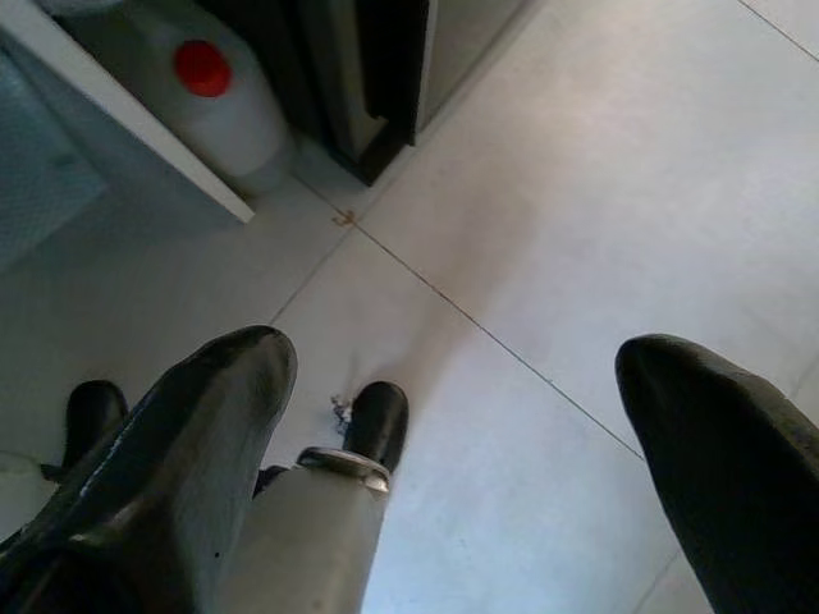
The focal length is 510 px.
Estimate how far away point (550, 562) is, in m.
0.640
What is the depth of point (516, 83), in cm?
68.5
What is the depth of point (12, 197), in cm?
64.3
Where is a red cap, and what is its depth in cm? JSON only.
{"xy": [210, 88], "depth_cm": 43.3}
